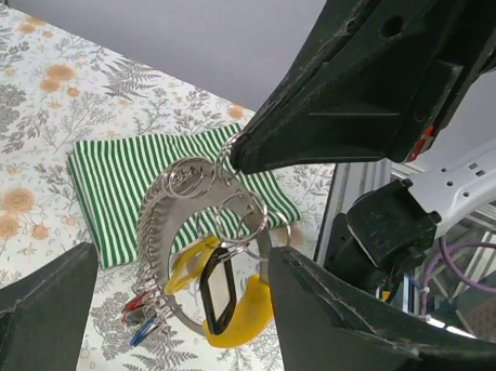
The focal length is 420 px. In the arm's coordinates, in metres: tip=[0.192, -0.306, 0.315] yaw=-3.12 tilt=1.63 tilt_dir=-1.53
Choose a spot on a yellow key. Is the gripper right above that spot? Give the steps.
Yellow key: pixel (251, 315)
Going straight down, the gripper lands: below the image
Error right in the image ≈ 0.042 m
Error up in the image ≈ 0.004 m
Image right, in the arm's axes = (cos(yaw), sin(yaw)) = (cos(-3.12), sin(-3.12)) = (-1.000, -0.022)
Image up, in the arm's axes = (-sin(yaw), cos(yaw)) = (0.022, -1.000)
Move = error right * image right + error up * image up = 0.042 * (-1.000, -0.022) + 0.004 * (0.022, -1.000) = (-0.042, -0.005) m
New position = tip + move = (0.192, -0.306) + (-0.042, -0.005) = (0.150, -0.311) m
Distance to move = sqrt((-0.042)^2 + (-0.005)^2) = 0.042 m
Lined up (within 0.02 m)? 0.042 >= 0.02, so no
